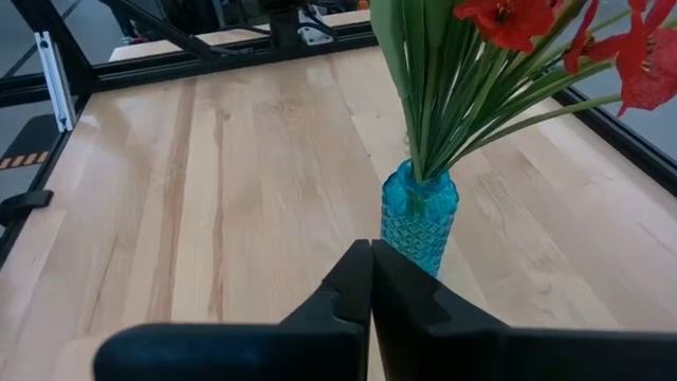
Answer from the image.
**How much is the distance from point x=387, y=329 to point x=360, y=143?
(a) 39.6cm
(b) 61.2cm**
a

**How much is the distance from point x=92, y=26 to point x=374, y=237?
(a) 363.8cm
(b) 185.3cm**
a

**How much is the distance from point x=302, y=156 to point x=26, y=59?
(a) 169.1cm
(b) 337.5cm**
b

**What's the range from the camera to point x=92, y=26?
(a) 1209.7cm
(b) 289.6cm
(c) 2472.3cm
(d) 591.9cm**
b

**Depth check: which is nearer the camera, point x=26, y=59 or point x=302, y=156?
(a) point x=26, y=59
(b) point x=302, y=156**
b

**In terms of depth, which comes first from the camera: point x=374, y=237 or point x=387, y=329?
(a) point x=374, y=237
(b) point x=387, y=329**
b

**Point x=360, y=143 vs point x=650, y=302: how much deeper into the scene is the first?
(a) 16.6cm
(b) 36.3cm**
a

